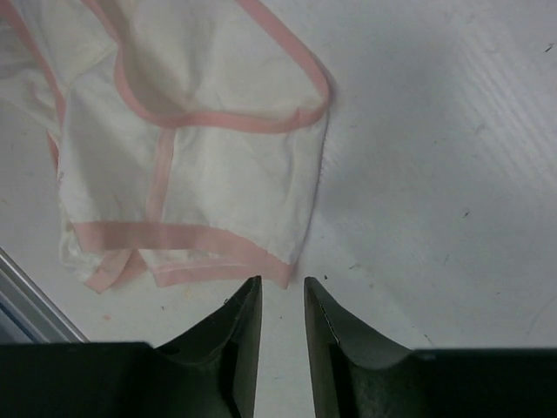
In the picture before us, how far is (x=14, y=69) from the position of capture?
22.9cm

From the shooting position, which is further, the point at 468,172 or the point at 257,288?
the point at 468,172

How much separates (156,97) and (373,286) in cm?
17.1

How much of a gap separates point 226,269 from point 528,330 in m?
0.181

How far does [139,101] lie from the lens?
0.666ft

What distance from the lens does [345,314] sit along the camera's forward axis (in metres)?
0.097

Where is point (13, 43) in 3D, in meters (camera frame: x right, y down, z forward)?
(-0.178, -0.111, 0.221)

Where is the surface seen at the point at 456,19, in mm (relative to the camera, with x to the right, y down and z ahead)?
(72, -82, 143)

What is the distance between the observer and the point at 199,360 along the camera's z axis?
0.061m

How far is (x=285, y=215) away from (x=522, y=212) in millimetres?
120

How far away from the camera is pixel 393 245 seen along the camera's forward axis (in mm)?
189

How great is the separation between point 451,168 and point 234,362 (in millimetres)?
140

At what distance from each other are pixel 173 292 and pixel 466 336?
7.97 inches

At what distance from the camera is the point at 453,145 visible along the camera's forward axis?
0.161 metres

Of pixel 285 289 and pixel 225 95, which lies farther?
pixel 285 289

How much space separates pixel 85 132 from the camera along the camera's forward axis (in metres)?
0.203

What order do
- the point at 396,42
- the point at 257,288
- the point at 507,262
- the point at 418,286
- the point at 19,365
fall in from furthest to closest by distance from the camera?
1. the point at 418,286
2. the point at 507,262
3. the point at 396,42
4. the point at 257,288
5. the point at 19,365

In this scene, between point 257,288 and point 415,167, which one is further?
point 415,167

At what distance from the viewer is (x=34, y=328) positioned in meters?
0.342

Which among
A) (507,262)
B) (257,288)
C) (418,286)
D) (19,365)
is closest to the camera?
(19,365)

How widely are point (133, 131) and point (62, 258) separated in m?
0.134

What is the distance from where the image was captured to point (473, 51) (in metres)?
0.145

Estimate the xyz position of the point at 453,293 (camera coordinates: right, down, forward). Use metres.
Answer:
(0.093, 0.043, 0.188)
